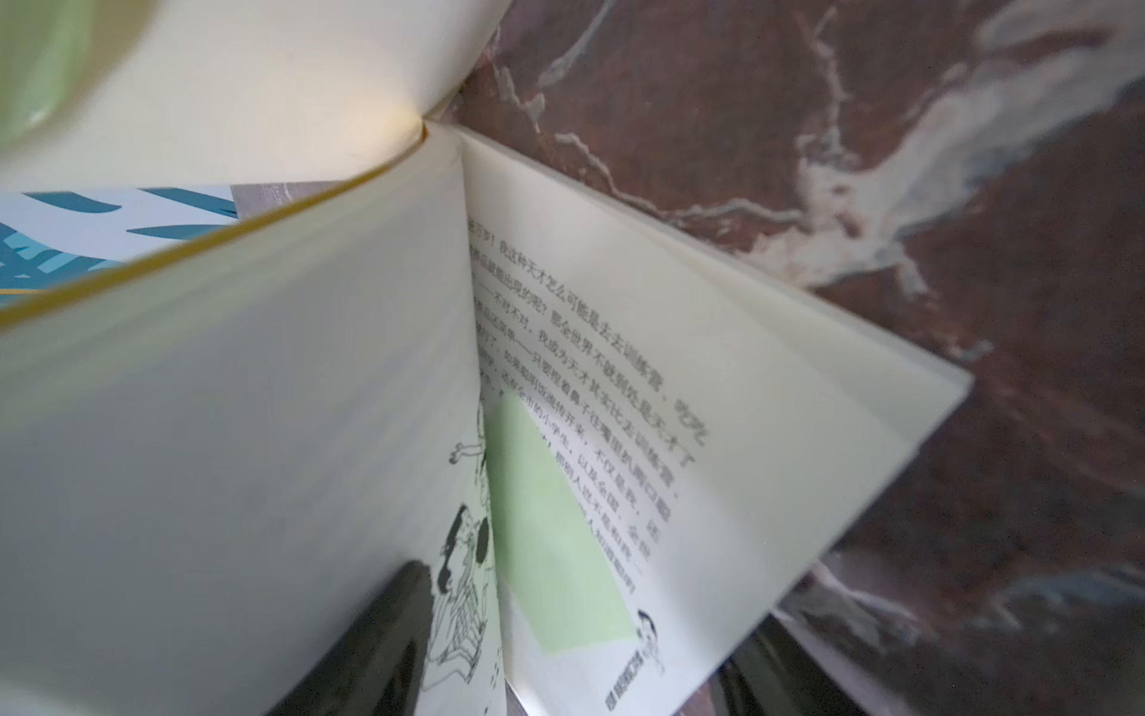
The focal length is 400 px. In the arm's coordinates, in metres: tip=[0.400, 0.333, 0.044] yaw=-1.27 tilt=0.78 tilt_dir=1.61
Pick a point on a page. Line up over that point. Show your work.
Page: pixel (590, 351)
Going straight down, the gripper lands at: (621, 532)
Offset right in the image: about -0.010 m
Offset up in the image: about 0.047 m
Image right, in the arm's axes = (cos(yaw), sin(yaw)) = (cos(-1.27), sin(-1.27)) = (0.296, -0.955)
Image up, in the arm's axes = (-sin(yaw), cos(yaw)) = (0.955, 0.296)
Move = offset right * image right + offset up * image up = -0.010 * (0.296, -0.955) + 0.047 * (0.955, 0.296) = (0.042, 0.023) m
Target = tip + move = (0.400, 0.333) + (0.042, 0.023) = (0.442, 0.356) m
Length of the move = sqrt(0.042^2 + 0.023^2) = 0.048 m
Lined up to begin with (within 0.02 m)? 0.048 >= 0.02, so no
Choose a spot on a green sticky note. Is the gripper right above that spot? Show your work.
Green sticky note: pixel (554, 570)
Going straight down, the gripper lands at: (621, 532)
Offset right in the image: about -0.026 m
Offset up in the image: about -0.030 m
Image right, in the arm's axes = (cos(yaw), sin(yaw)) = (cos(-1.27), sin(-1.27)) = (0.296, -0.955)
Image up, in the arm's axes = (-sin(yaw), cos(yaw)) = (0.955, 0.296)
Move = offset right * image right + offset up * image up = -0.026 * (0.296, -0.955) + (-0.030) * (0.955, 0.296) = (-0.036, 0.016) m
Target = tip + move = (0.400, 0.333) + (-0.036, 0.016) = (0.364, 0.349) m
Length of the move = sqrt((-0.036)^2 + 0.016^2) = 0.039 m
Lined up (within 0.02 m)? 0.039 >= 0.02, so no
